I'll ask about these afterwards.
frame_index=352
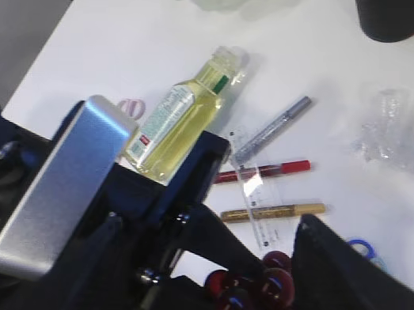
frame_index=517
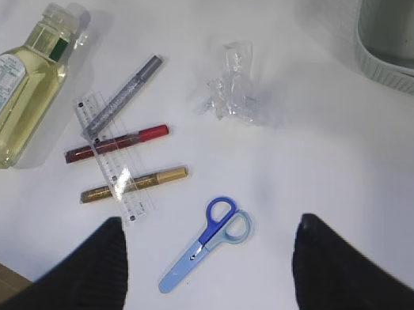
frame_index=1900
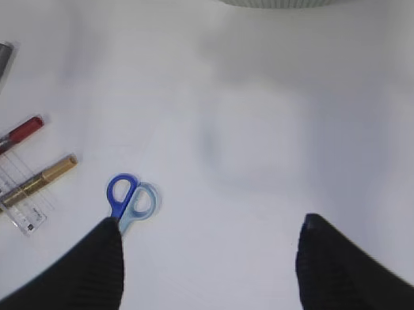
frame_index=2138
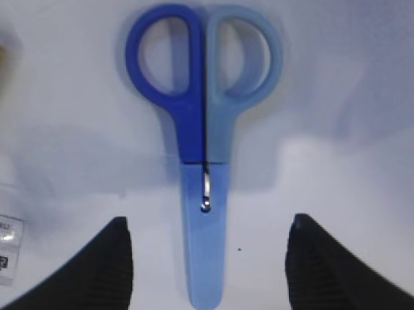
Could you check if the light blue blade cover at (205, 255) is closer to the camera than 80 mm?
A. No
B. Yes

A

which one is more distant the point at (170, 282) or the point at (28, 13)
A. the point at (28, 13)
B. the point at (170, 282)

B

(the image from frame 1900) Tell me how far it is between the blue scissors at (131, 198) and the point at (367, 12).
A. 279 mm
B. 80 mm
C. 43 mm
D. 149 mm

A

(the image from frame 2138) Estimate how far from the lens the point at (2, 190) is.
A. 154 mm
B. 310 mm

A

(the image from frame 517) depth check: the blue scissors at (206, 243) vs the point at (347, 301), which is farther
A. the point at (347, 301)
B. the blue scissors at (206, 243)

B

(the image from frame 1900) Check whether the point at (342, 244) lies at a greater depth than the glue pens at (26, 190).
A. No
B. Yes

A

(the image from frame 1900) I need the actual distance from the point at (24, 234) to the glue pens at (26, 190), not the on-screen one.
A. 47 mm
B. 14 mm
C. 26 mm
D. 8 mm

A

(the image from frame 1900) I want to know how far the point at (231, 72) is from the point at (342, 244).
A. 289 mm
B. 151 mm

A

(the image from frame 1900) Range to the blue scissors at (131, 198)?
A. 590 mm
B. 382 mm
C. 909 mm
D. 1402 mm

B

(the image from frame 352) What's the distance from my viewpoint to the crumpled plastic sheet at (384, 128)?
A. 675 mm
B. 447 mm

B

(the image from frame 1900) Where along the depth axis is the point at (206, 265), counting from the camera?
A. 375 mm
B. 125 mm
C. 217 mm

A

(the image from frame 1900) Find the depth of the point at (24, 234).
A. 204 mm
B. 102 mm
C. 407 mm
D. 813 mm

C

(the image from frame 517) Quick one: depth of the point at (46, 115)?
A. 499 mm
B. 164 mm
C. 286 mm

A

